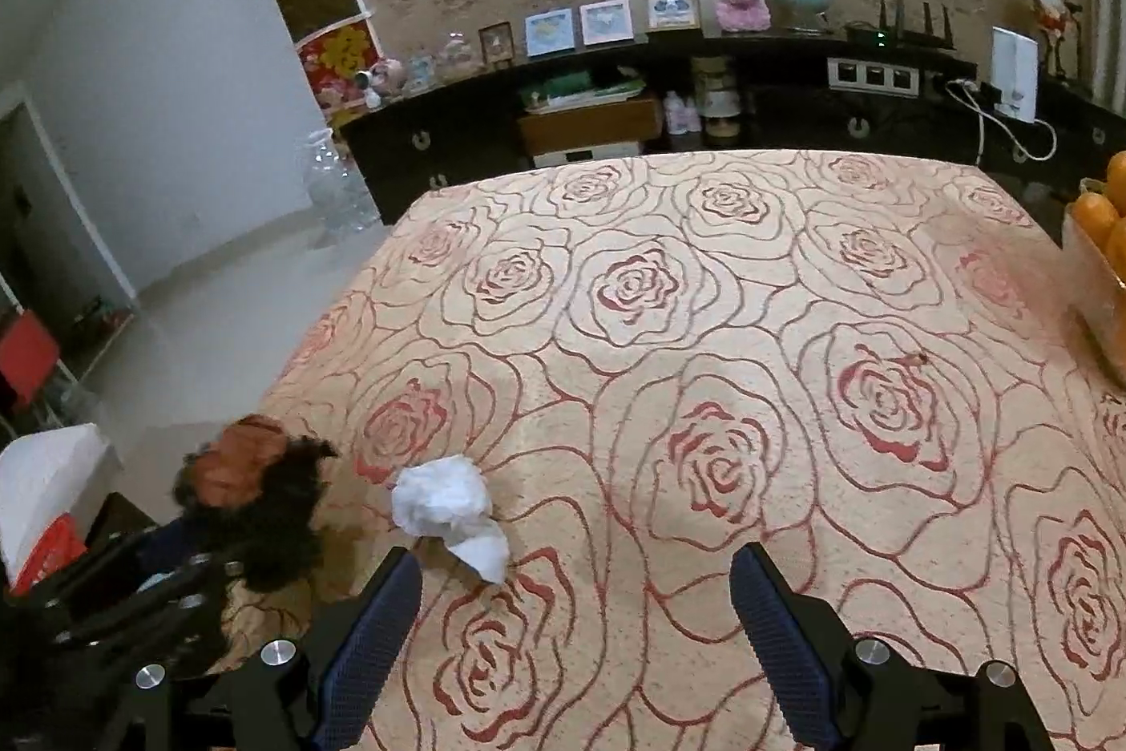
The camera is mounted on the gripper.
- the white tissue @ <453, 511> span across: 3.3 cm
